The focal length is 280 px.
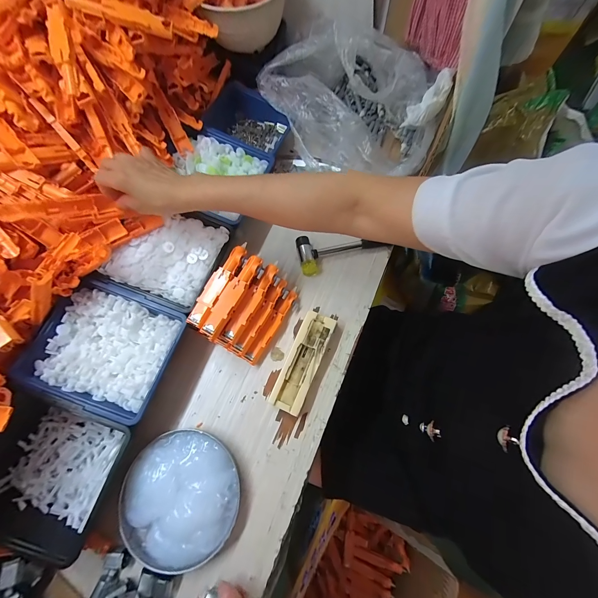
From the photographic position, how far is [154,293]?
0.383m

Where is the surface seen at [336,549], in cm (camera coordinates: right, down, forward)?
(9.5, 63.6, 70.6)

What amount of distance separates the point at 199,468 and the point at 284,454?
4.16 inches

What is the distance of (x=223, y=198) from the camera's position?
32.4 centimetres

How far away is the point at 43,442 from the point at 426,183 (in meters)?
0.543

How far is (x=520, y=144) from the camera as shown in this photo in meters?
0.700

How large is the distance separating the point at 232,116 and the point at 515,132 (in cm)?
72.6

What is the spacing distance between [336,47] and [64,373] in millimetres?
606

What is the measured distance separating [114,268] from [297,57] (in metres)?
0.440

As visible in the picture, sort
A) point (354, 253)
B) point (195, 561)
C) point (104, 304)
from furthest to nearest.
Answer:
point (354, 253)
point (104, 304)
point (195, 561)

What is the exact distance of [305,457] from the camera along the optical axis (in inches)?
14.19

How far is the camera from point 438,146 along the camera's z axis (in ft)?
1.393

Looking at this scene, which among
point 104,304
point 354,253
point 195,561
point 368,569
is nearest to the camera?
point 195,561

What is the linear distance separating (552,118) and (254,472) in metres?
1.023

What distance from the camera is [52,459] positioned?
0.358 meters

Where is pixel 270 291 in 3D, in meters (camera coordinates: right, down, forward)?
(-0.041, -0.011, 0.394)

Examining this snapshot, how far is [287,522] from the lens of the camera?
339 mm

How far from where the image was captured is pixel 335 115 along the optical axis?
1.372ft

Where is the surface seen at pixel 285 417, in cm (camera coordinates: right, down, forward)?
(-1.9, 16.1, 37.7)

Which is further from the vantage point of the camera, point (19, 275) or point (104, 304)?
point (104, 304)

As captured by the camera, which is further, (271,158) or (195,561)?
(271,158)

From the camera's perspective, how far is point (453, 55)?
447 mm
